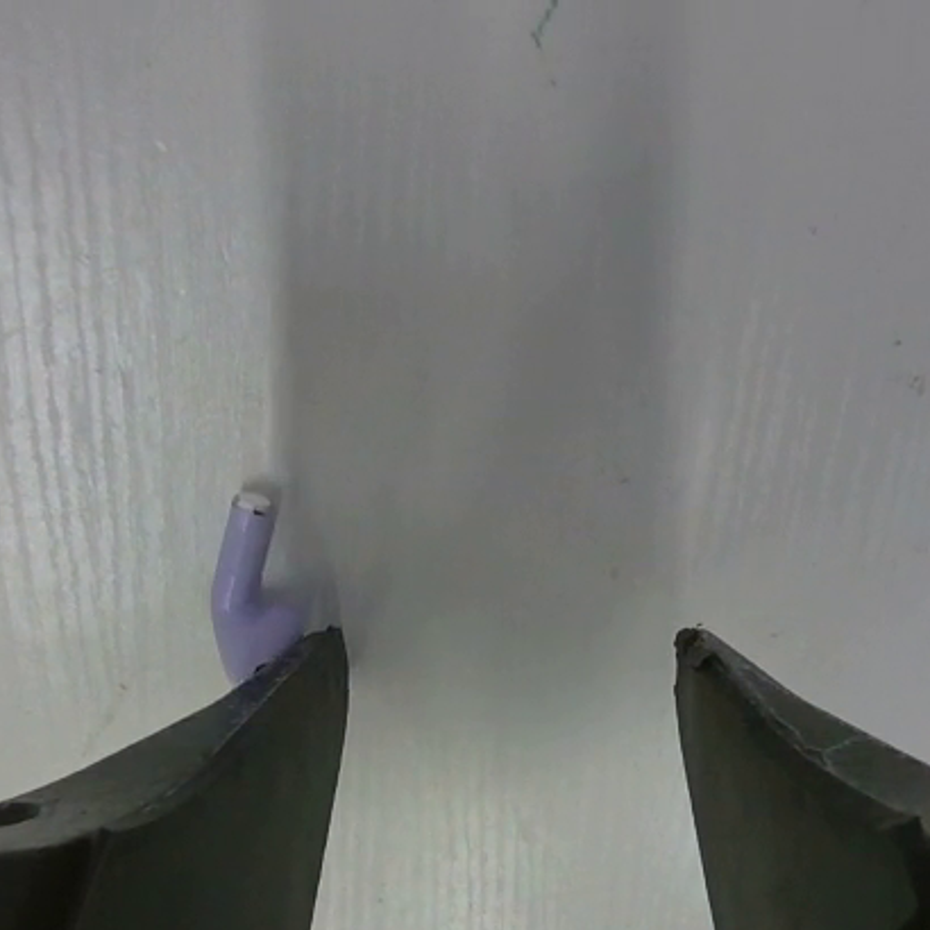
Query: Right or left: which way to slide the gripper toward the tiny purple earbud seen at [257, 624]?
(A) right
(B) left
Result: (B)
